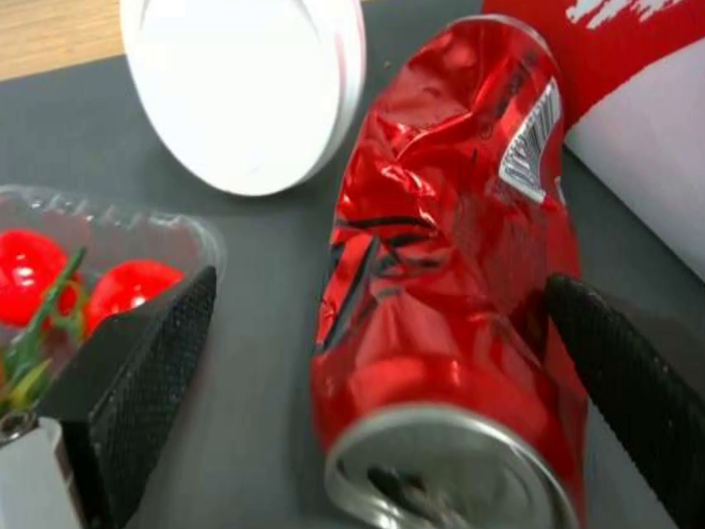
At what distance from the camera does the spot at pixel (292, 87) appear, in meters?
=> 0.151 m.
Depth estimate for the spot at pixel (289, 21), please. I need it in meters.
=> 0.140 m.
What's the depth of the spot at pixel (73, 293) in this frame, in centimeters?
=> 13.4 cm.
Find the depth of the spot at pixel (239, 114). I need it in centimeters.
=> 15.7 cm.
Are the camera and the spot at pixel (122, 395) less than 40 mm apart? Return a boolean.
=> False
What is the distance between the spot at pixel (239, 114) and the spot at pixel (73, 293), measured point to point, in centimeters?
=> 7.6 cm.
